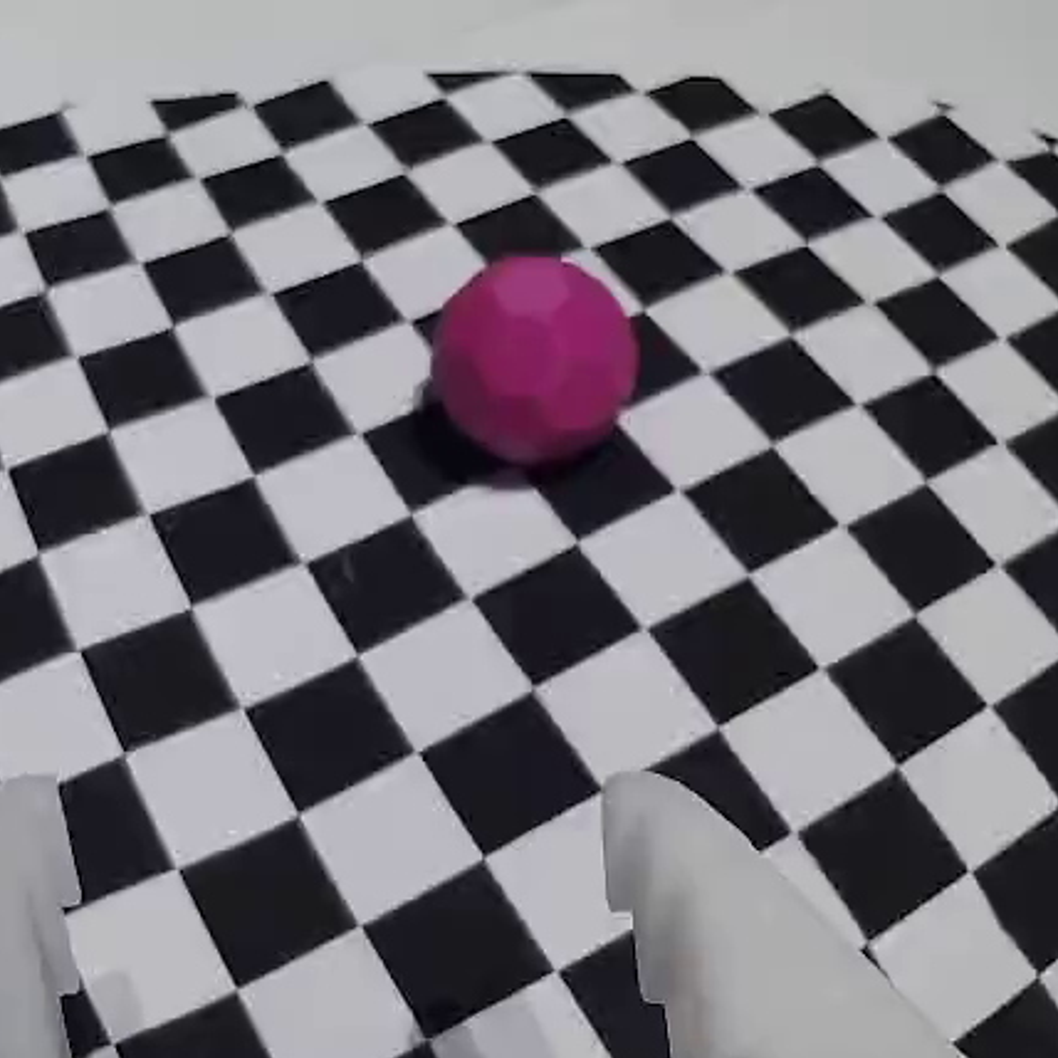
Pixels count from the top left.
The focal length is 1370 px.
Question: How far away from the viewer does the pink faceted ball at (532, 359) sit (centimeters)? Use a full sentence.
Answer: The pink faceted ball at (532, 359) has a depth from the camera of 20.8 cm.

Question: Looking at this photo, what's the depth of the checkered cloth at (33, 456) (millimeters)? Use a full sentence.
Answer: The depth of the checkered cloth at (33, 456) is 228 mm.

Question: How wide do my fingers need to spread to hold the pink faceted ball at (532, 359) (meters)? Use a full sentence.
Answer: Edge to edge, the pink faceted ball at (532, 359) spans 0.032 m.

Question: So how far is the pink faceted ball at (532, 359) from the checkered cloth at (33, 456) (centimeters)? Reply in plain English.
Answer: Straight-line distance, the pink faceted ball at (532, 359) to the checkered cloth at (33, 456): 9.1 cm.

